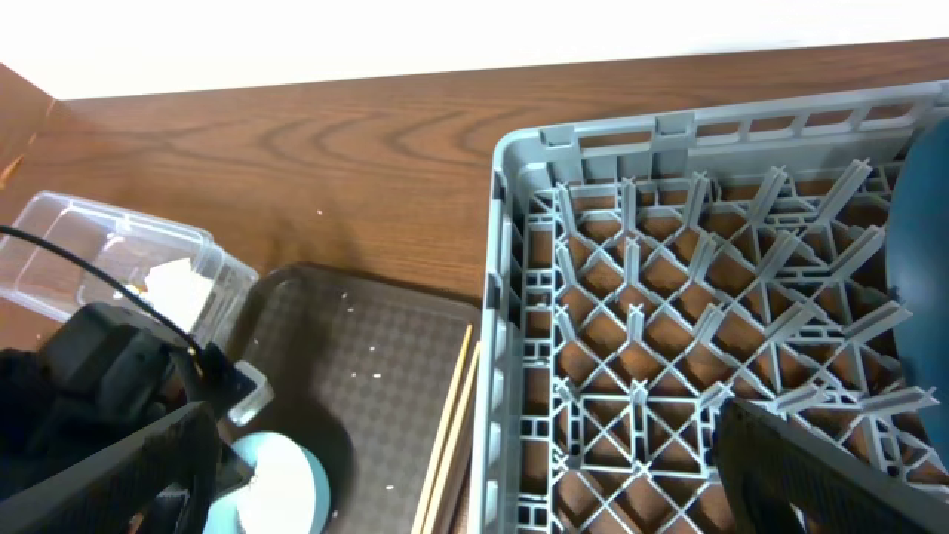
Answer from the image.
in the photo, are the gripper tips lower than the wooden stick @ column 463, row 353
yes
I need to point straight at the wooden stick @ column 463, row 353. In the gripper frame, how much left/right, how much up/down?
left 0.008 m and down 0.195 m
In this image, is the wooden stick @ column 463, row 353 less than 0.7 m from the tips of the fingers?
yes
